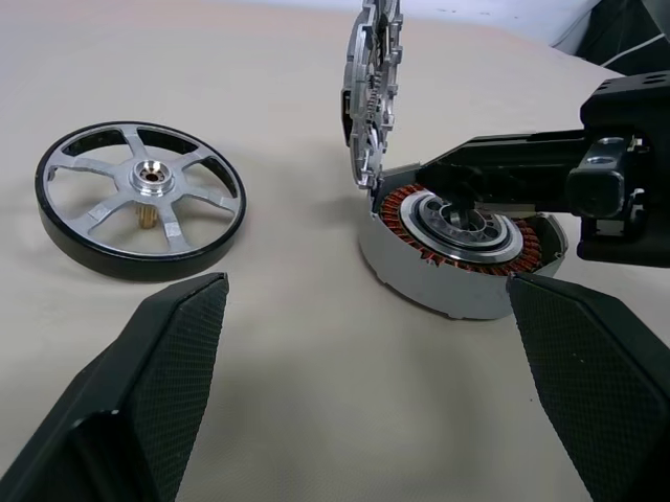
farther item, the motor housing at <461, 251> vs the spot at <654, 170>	the motor housing at <461, 251>
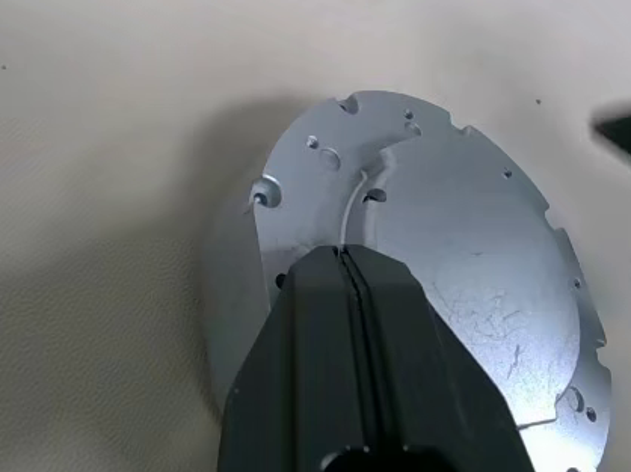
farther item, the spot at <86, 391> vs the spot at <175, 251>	the spot at <175, 251>
